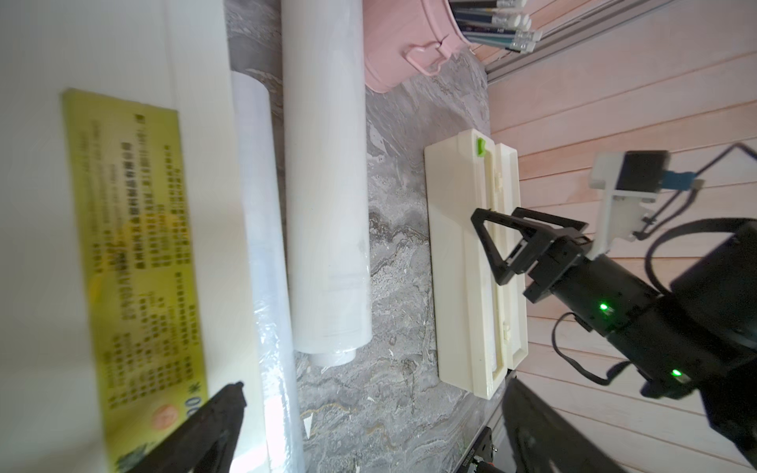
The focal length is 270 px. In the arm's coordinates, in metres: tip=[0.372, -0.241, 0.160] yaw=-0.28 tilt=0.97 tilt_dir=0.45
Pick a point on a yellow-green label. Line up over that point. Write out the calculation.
Yellow-green label: at (124, 145)
Spot straight below the gripper: (289, 359)
Gap right in the image ≈ -0.068 m
Gap up in the image ≈ 0.080 m
Image right, in the arm's axes = (cos(yaw), sin(yaw)) = (cos(-0.28), sin(-0.28)) = (0.961, -0.276)
Image up, in the arm's axes = (-sin(yaw), cos(yaw)) = (0.276, 0.961)
Move = gap right × image right + gap up × image up = -0.068 × (0.961, -0.276) + 0.080 × (0.276, 0.961) = (-0.043, 0.096) m
New position = tip + move = (0.372, -0.241) + (-0.043, 0.096) = (0.329, -0.145) m
Distance to move = √((-0.043)² + 0.096²) = 0.105 m
Lined up before the move (within 0.02 m)? 0.105 ≥ 0.02, so no
